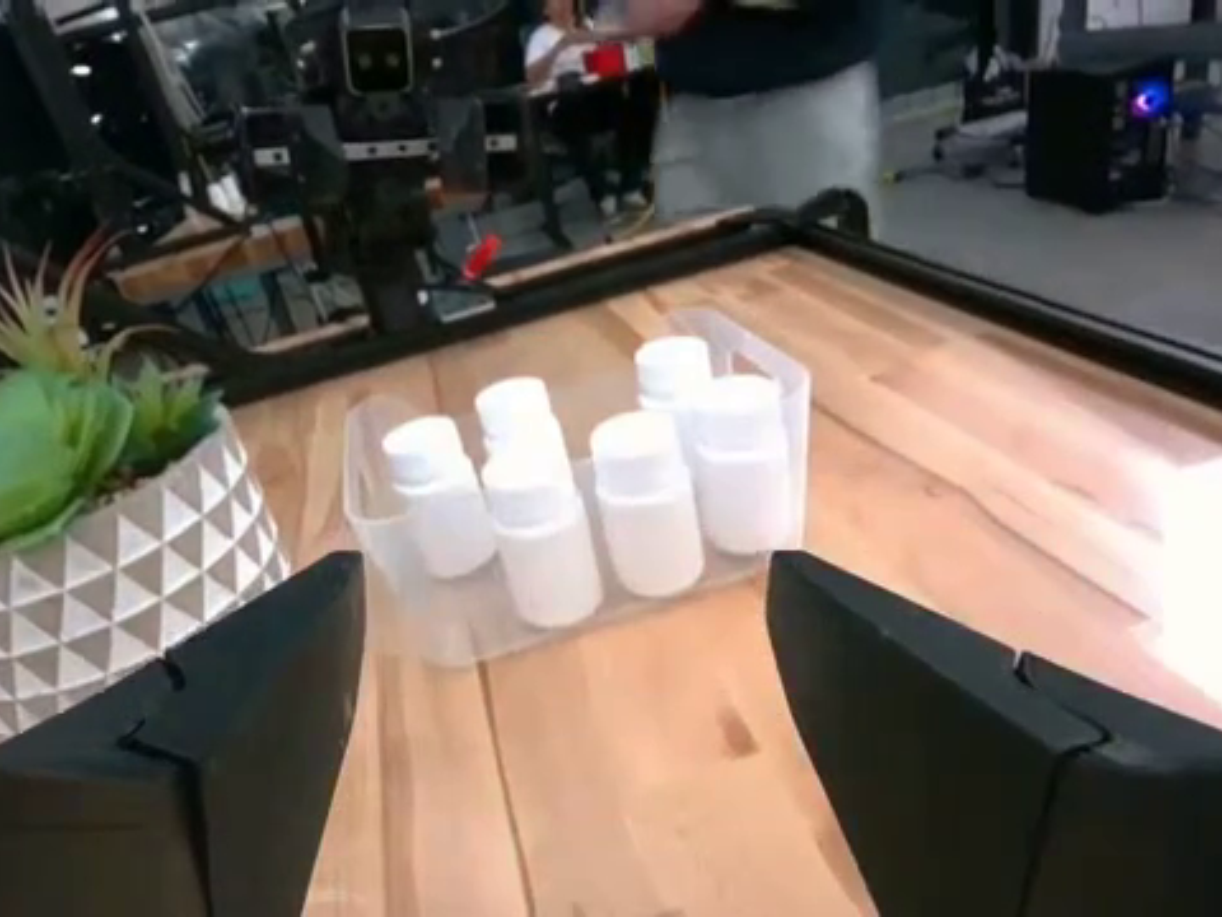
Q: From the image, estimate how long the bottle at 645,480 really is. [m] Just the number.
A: 0.077
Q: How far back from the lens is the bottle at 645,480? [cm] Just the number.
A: 30.4
